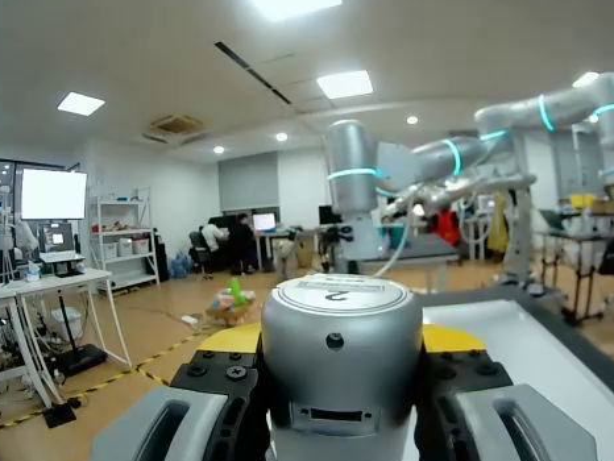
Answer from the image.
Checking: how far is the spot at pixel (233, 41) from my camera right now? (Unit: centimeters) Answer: 205.0 centimeters
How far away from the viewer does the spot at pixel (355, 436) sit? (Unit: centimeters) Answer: 6.8 centimeters
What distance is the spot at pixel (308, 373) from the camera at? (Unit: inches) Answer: 2.8 inches
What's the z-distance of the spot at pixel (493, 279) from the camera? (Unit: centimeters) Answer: 209.3 centimeters
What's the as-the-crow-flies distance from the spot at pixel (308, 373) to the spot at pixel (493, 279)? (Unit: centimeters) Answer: 265.3 centimeters
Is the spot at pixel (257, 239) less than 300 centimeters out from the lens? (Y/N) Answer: N
